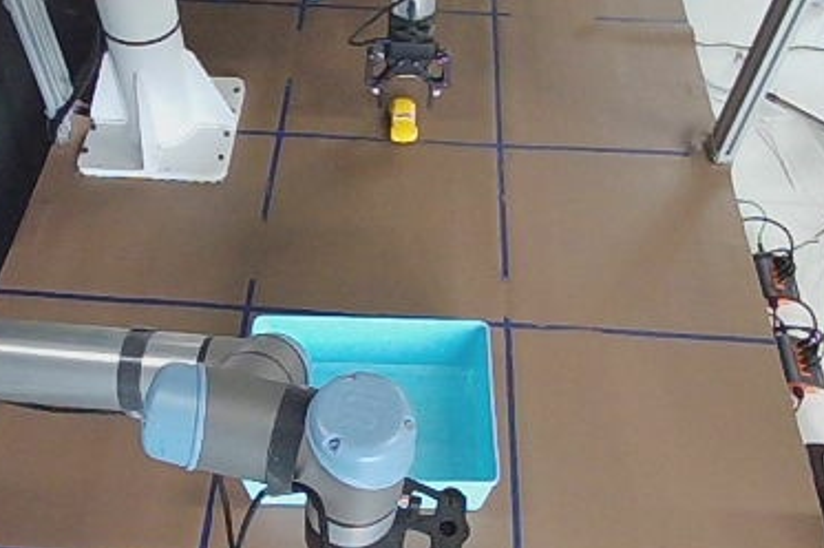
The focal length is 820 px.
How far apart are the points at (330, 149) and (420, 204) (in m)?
0.204
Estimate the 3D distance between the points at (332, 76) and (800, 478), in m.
1.062
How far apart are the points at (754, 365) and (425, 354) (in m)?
0.483
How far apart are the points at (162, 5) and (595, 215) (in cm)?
77.0
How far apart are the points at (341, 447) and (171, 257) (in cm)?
85.0
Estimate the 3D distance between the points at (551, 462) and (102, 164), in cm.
90.2
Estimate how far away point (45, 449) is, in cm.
111.8
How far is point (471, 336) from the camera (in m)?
1.139
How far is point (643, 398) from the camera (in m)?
1.163
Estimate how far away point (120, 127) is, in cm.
146.0
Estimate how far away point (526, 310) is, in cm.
125.6
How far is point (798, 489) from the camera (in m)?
1.085
